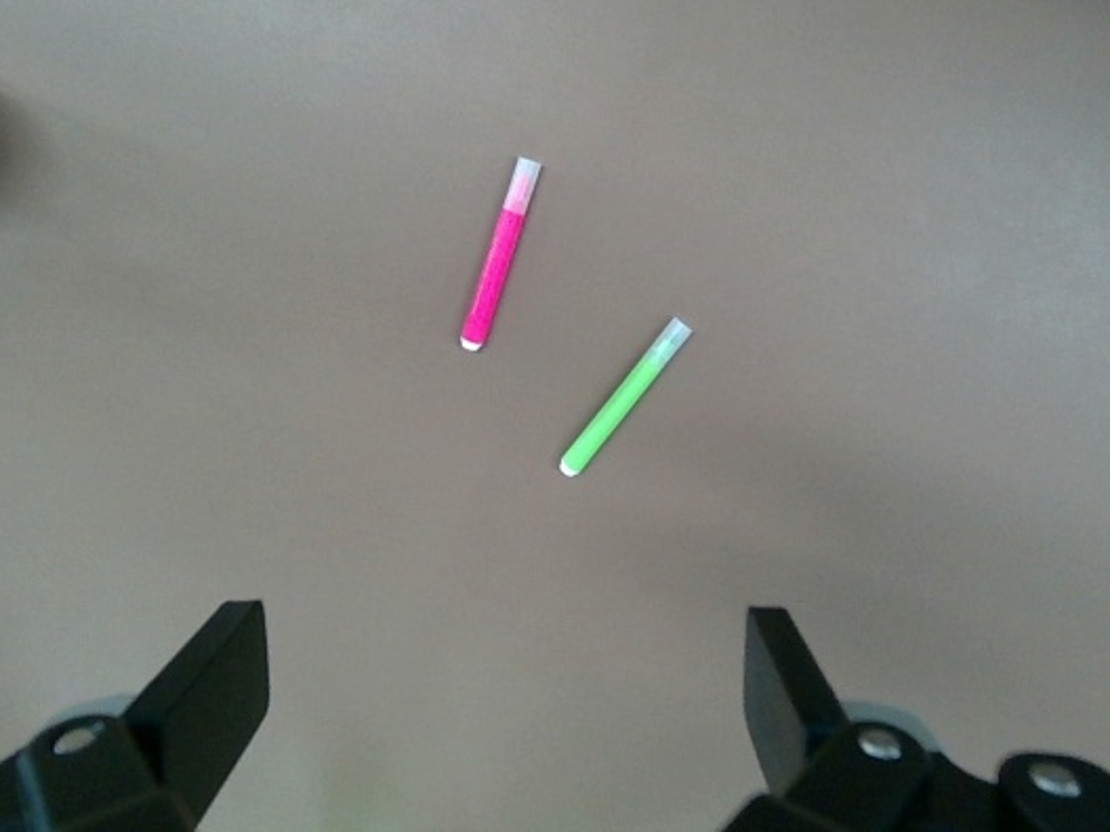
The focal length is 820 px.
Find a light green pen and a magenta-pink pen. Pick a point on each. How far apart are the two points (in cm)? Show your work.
Light green pen: at (673, 337), depth: about 54.7 cm
Magenta-pink pen: at (495, 269), depth: about 54.5 cm
Gap in the image plane: about 12.8 cm
Depth gap = 54.7 - 54.5 = 0.2 cm
Distance = sqrt(gap in the image plane^2 + depth gap^2) = sqrt(12.8^2 + 0.2^2) = 12.8 cm
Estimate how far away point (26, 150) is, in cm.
54.7
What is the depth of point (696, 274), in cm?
54.6
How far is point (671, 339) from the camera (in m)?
0.55
